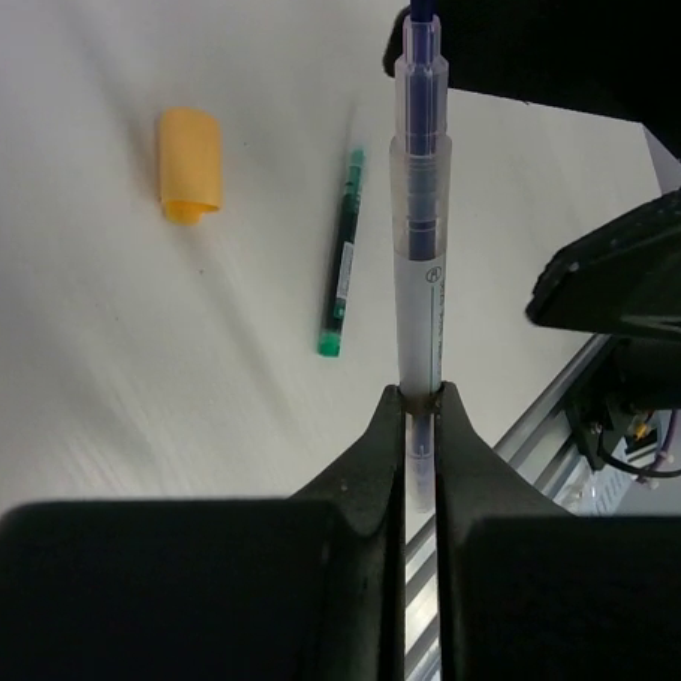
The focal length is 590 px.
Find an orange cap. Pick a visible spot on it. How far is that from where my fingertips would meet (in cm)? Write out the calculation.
Where the fingertips would meet: at (419, 398), depth ≈ 14.9 cm
Orange cap: at (189, 133), depth ≈ 23.4 cm
Ahead = object depth - fingertip depth = 23.4 - 14.9 = 8.5 cm
Right of the fingertips ≈ -9.3 cm
Down from the fingertips ≈ -9.5 cm
Straight-line distance = √(ahead² + right² + down²) = √(8.5² + (-9.3)² + (-9.5)²) = 15.8 cm
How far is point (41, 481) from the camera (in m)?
0.196
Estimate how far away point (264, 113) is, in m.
0.281
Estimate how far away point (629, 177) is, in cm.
60.7
